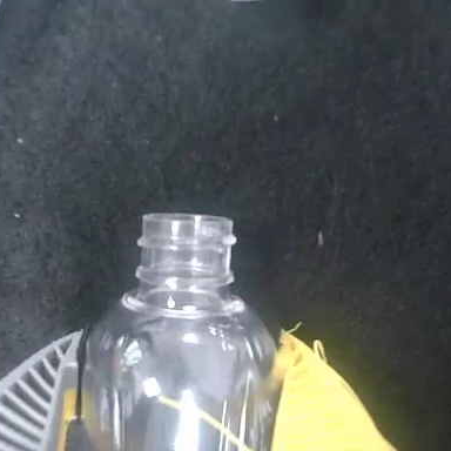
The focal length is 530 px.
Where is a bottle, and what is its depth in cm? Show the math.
Position in the image: (176, 370)
Endpoints: (81, 388), (271, 389)
Apparent size = √((271 - 81)² + (389 - 388)²) = 190 px
True size ≈ 3.9 cm
Distance from the camera = focal length × true size / apparent size = 530 × 3.9 / 190 = 10.9 cm
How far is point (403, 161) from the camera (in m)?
0.124
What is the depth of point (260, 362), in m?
0.107
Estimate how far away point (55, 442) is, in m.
0.097
